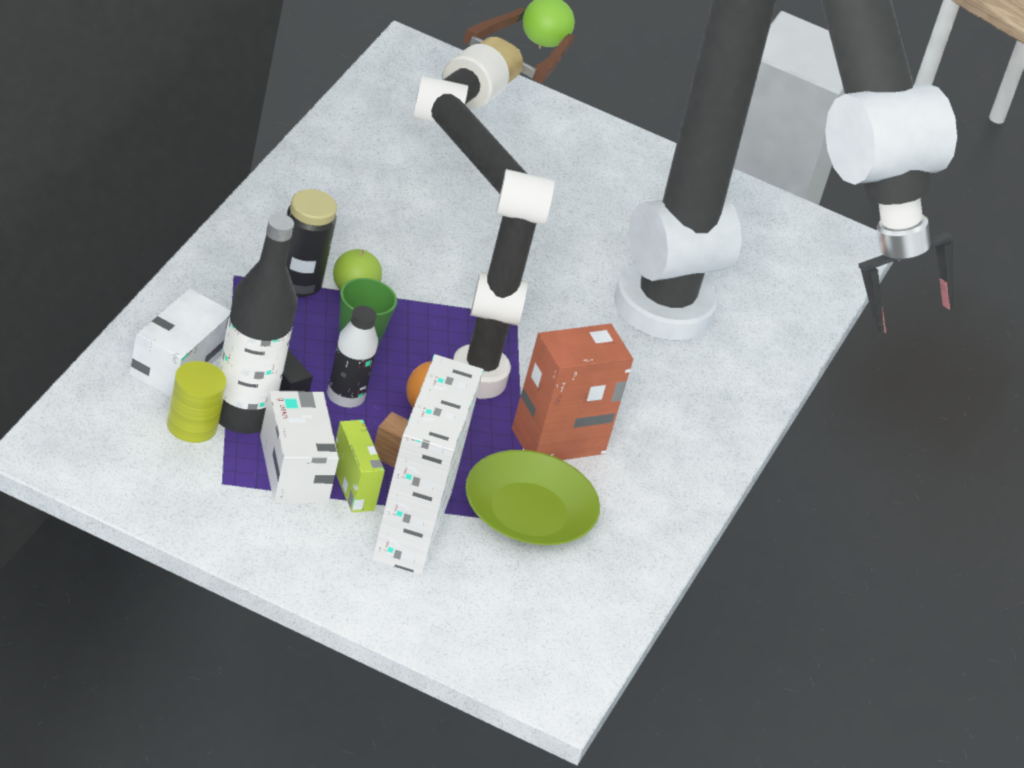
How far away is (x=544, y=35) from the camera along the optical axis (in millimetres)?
4547

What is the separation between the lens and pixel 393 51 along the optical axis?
15.797 ft

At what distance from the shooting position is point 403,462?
393.3cm

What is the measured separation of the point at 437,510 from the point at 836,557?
1390mm

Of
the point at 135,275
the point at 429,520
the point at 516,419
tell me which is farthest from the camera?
the point at 135,275

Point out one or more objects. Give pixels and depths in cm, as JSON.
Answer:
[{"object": "plate", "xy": [533, 497], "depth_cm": 417.0}]

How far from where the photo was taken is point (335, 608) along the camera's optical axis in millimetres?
3966

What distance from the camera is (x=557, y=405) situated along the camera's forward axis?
4163mm

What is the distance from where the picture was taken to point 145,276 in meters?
4.895

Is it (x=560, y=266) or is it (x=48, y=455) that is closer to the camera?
(x=48, y=455)

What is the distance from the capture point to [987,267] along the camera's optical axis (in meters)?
5.858

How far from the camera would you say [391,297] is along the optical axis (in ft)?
14.084

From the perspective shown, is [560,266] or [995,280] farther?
[995,280]

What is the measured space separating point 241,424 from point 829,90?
1697 mm

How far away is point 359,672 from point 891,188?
132.9 centimetres

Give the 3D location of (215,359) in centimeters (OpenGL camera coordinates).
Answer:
(-36.6, 3.0, -424.4)

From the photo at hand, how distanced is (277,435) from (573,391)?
14.47 inches

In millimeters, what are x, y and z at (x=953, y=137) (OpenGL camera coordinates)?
(494, 276, -3845)
